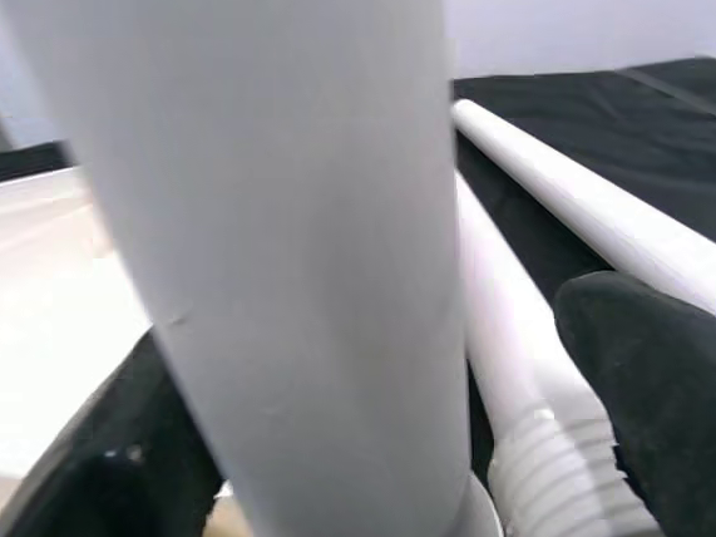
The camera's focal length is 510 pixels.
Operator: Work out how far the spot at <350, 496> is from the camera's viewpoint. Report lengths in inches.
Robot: 3 inches
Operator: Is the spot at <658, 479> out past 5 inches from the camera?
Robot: no
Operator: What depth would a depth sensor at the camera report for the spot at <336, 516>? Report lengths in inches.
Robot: 3 inches
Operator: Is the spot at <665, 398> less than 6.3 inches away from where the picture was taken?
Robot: yes
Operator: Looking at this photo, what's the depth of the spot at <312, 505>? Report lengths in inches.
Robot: 3 inches
